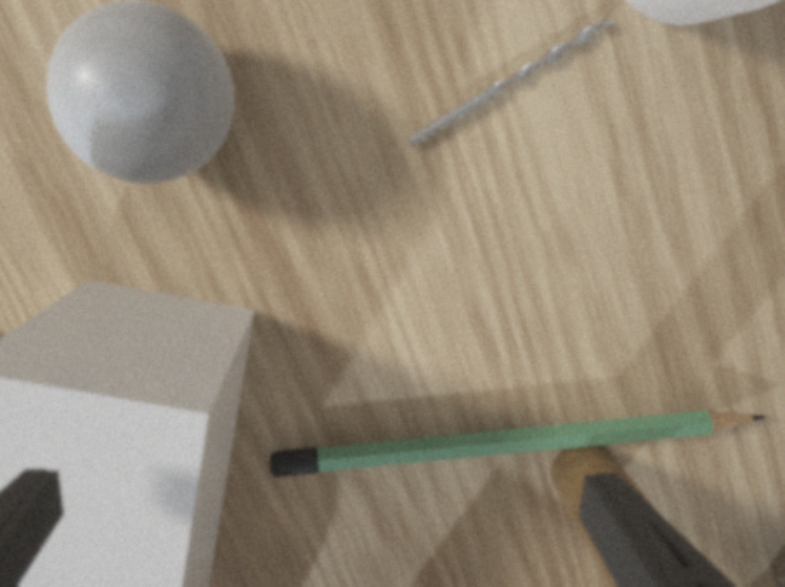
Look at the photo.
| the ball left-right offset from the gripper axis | 1.4 inches left |
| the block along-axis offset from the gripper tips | 0.4 inches |
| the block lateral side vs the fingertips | left |
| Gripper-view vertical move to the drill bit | up |
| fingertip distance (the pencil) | 3.3 inches |
